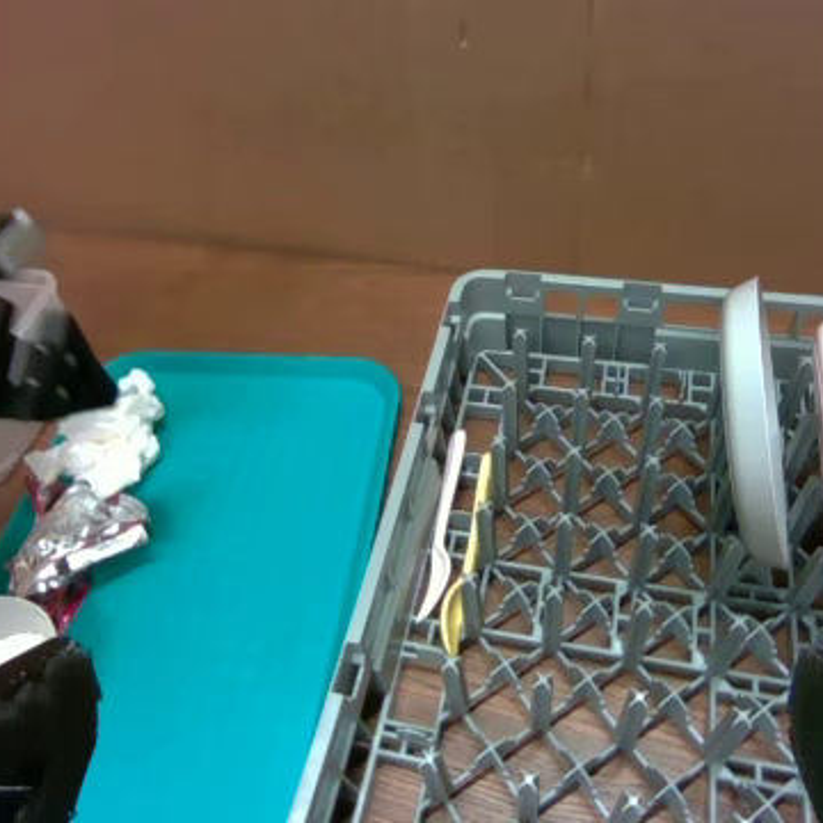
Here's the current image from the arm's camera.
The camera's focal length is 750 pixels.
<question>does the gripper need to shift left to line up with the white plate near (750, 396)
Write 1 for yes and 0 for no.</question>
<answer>0</answer>
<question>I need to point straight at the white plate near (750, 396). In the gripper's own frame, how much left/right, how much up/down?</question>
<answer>6.3 in to the right, 3.3 in down</answer>
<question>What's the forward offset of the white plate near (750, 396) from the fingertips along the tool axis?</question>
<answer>11.3 in</answer>
